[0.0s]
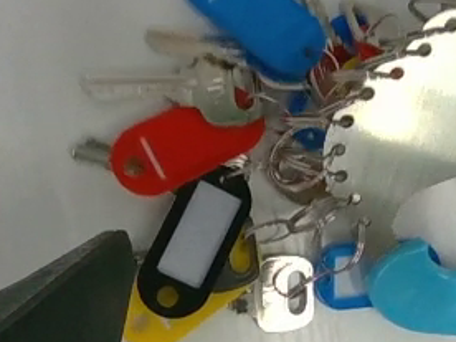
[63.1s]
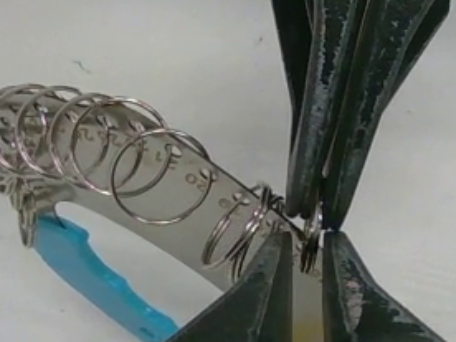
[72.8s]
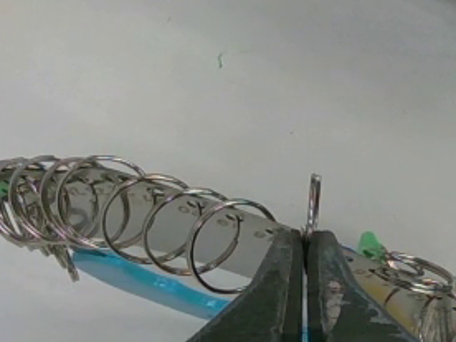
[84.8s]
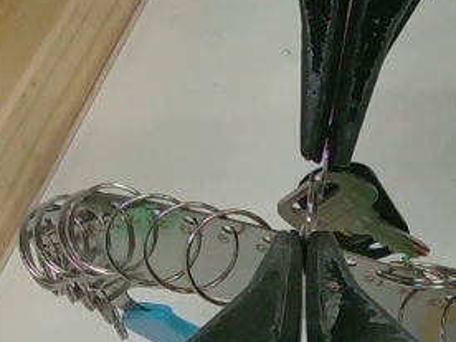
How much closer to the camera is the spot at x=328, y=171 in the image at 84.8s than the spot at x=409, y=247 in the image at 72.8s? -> 12.4 centimeters
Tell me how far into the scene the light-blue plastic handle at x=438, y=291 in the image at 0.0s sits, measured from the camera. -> 20.7 centimeters
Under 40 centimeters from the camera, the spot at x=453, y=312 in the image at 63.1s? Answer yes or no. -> yes
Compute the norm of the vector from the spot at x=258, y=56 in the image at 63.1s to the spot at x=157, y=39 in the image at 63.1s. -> 6.6 centimeters
